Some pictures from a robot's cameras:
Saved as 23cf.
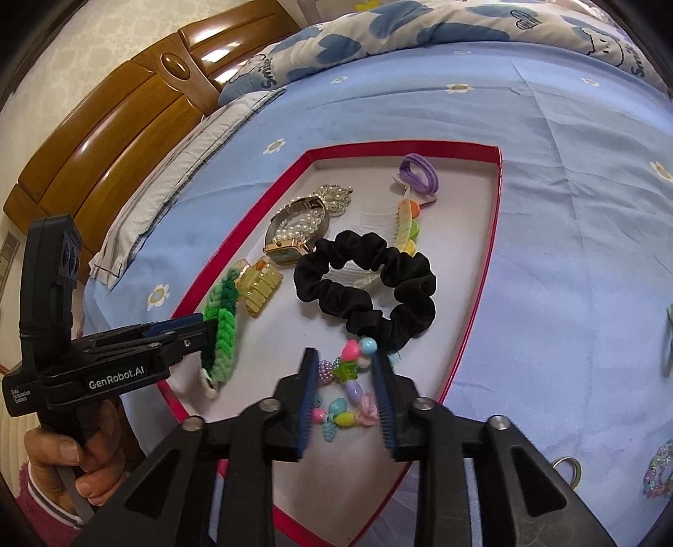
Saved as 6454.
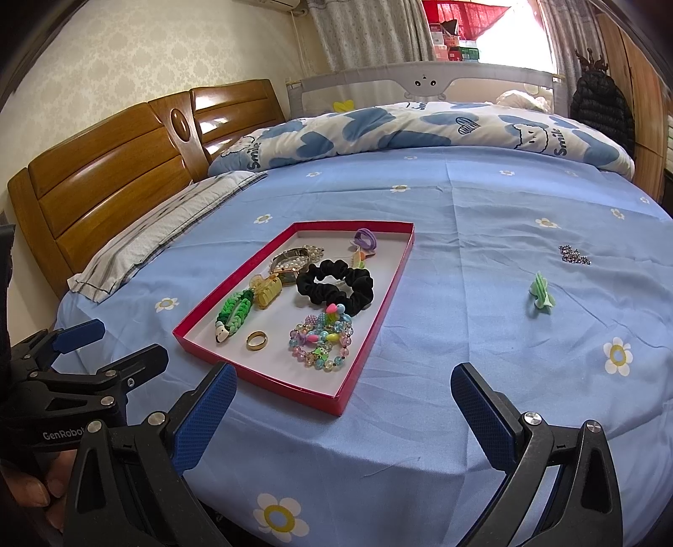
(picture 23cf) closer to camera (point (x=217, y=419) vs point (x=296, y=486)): point (x=296, y=486)
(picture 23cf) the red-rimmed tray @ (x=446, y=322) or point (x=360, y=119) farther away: point (x=360, y=119)
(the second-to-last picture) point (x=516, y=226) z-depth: 0.148 metres
